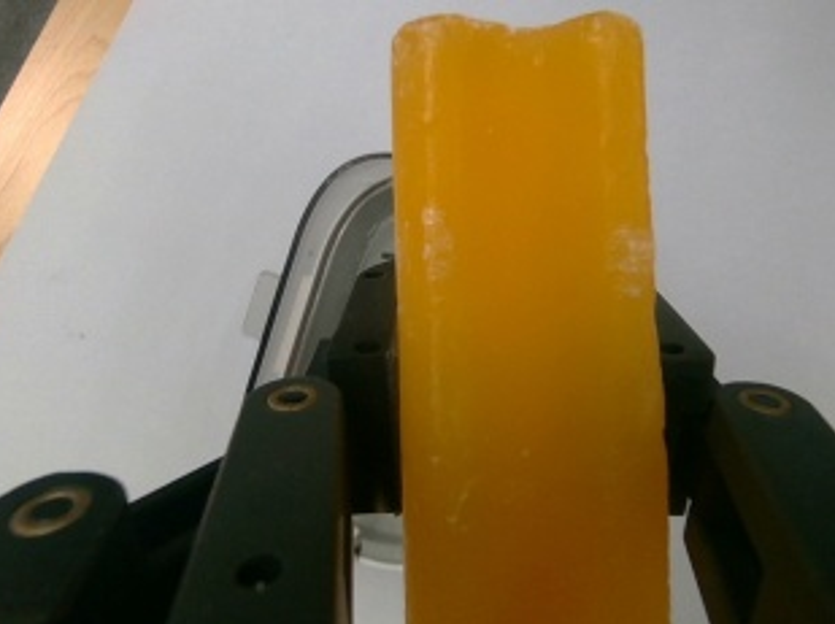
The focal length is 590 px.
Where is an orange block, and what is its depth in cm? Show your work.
Pixel: (528, 336)
Edge pixels: (399, 336), (656, 328)
Size in the image = √((656 - 399)² + (336 - 328)²) = 257 px
Actual size ≈ 3.4 cm
Distance from the camera = focal length · actual size / size in the image = 590 · 3.4 / 257 = 7.8 cm
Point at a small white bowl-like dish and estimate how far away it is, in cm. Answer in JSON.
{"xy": [301, 271], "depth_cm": 18.8}
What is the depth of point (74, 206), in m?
0.264
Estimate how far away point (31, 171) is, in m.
0.293
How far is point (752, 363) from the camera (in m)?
0.218
